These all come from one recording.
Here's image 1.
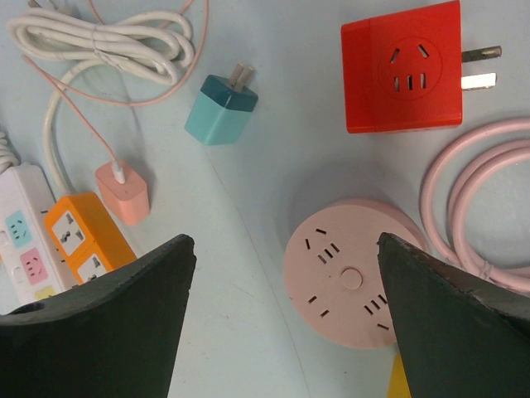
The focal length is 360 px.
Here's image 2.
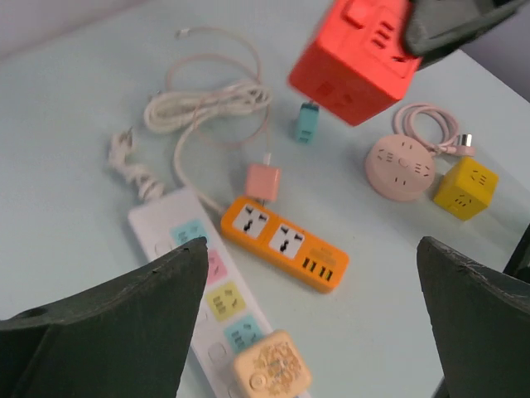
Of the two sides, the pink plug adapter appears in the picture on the right.
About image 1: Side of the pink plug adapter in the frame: left.
